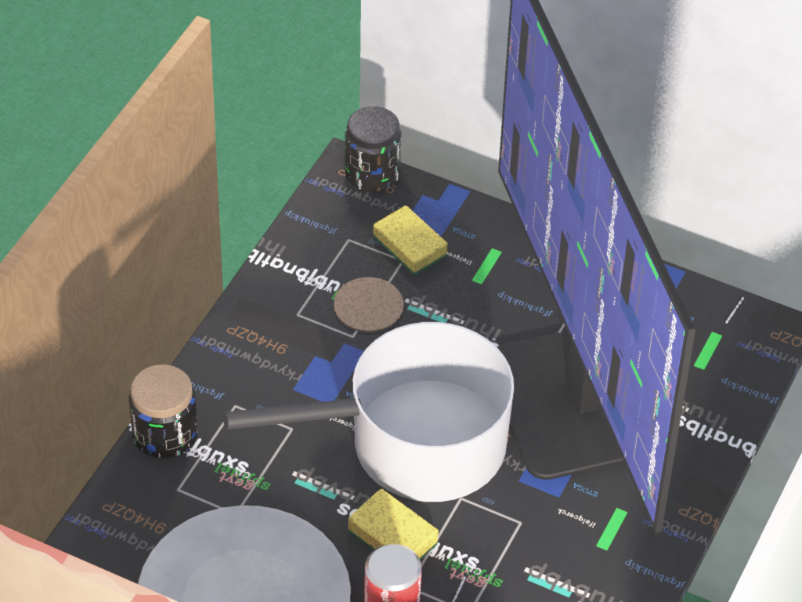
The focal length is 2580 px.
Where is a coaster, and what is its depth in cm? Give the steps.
Pixel: (368, 304)
Edges: (334, 304), (402, 304)
Span in the image = 402 - 334 = 68 px
True span ~ 9.2 cm
Depth = focal length * true span / span in the image = 2580 * 9.2 / 68 = 349.1 cm
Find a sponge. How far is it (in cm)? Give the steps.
Pixel: (410, 240)
Edges: (385, 217), (434, 263)
Span in the image = sqrt((434 - 385)**2 + (263 - 217)**2) = 67 px
True span ~ 9.4 cm
Depth = focal length * true span / span in the image = 2580 * 9.4 / 67 = 362.0 cm
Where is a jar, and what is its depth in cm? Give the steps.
Pixel: (163, 411)
Edges: (158, 364), (167, 457)
Span in the image = sqrt((167 - 158)**2 + (457 - 364)**2) = 93 px
True span ~ 11.9 cm
Depth = focal length * true span / span in the image = 2580 * 11.9 / 93 = 330.1 cm
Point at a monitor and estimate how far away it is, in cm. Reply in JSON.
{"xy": [593, 282], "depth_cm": 308.0}
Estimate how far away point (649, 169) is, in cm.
353.7
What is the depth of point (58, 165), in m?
4.78
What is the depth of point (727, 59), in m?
3.33
